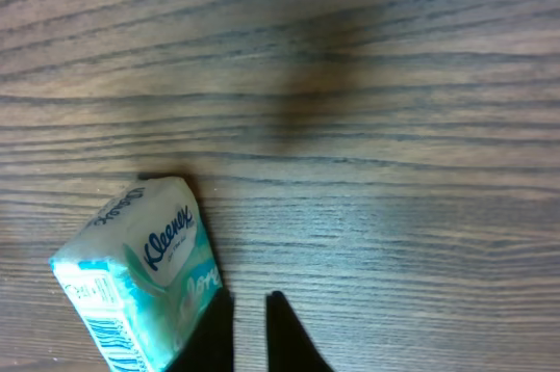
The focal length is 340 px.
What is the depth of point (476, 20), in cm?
9.5
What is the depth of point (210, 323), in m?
0.072
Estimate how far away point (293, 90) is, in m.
0.112
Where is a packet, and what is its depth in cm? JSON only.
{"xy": [135, 269], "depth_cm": 9.8}
